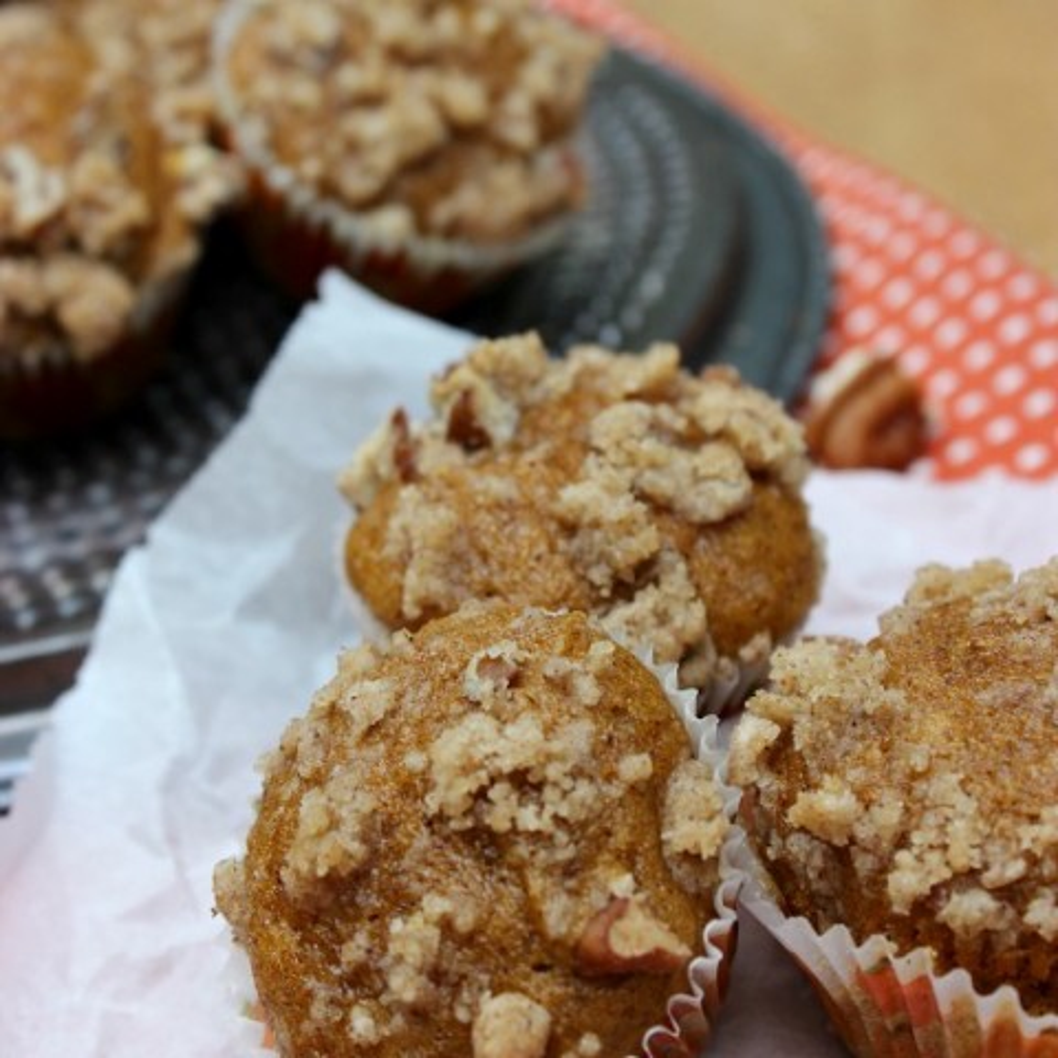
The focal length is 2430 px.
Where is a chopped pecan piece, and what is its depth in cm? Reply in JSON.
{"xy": [865, 415], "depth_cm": 44.6}
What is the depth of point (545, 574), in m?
0.340
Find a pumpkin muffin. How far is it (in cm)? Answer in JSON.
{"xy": [596, 503], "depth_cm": 34.1}
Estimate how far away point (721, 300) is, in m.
0.474
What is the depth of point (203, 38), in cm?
47.4
